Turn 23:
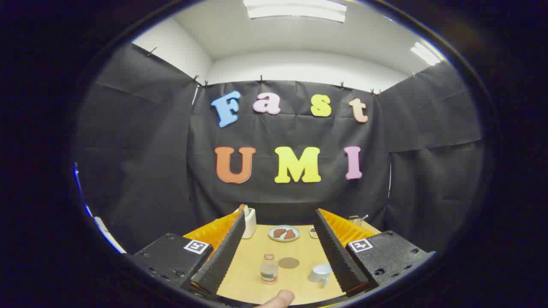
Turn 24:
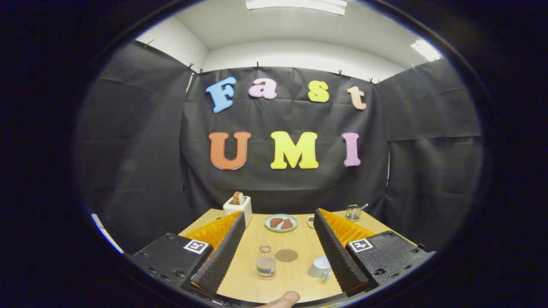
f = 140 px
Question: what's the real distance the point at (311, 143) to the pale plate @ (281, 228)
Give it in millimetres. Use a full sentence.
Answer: The real-world distance between the point at (311, 143) and the pale plate @ (281, 228) is approximately 703 mm.

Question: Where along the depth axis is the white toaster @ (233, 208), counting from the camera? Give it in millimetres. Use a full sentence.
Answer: The white toaster @ (233, 208) lies at roughly 675 mm from the camera.

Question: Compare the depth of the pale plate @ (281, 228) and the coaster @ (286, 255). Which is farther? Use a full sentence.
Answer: Ranking the pale plate @ (281, 228) and the coaster @ (286, 255) by depth, the farther comes out as the pale plate.

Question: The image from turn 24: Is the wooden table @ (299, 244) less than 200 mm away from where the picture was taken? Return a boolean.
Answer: False

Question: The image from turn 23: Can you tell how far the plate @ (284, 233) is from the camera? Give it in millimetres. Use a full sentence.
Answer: Relative to the camera, the plate @ (284, 233) sits at a depth of 768 mm.

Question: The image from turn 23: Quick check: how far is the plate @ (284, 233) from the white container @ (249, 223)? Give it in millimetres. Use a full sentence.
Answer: The real-world distance between the plate @ (284, 233) and the white container @ (249, 223) is approximately 238 mm.

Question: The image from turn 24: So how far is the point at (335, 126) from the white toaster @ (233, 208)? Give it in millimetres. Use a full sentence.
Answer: The segment joining the point at (335, 126) and the white toaster @ (233, 208) has a length of 990 mm.

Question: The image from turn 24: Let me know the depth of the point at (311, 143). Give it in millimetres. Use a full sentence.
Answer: Measured from the camera, the point at (311, 143) is 1014 mm away.

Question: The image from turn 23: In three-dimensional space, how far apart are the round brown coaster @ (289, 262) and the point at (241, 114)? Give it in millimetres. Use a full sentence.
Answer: From the round brown coaster @ (289, 262) to the point at (241, 114) it is 1220 mm.

